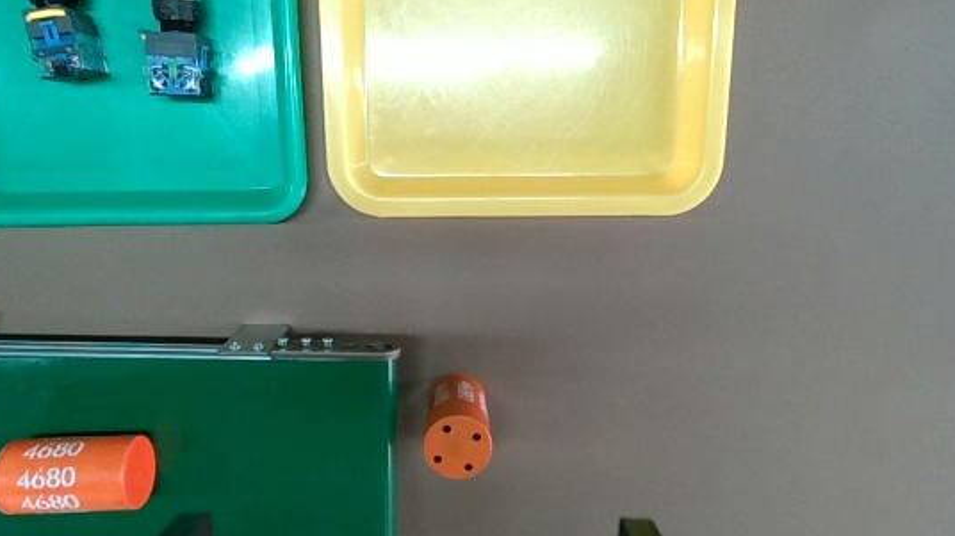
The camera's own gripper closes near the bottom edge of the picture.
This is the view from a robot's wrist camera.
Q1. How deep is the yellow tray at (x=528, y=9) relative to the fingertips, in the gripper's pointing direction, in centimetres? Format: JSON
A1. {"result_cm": 32.1}

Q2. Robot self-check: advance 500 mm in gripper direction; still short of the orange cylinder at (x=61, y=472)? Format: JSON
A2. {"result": false}

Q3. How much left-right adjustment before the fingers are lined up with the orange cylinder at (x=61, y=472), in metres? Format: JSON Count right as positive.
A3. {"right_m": -0.238}

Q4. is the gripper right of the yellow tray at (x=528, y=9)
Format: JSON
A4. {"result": false}

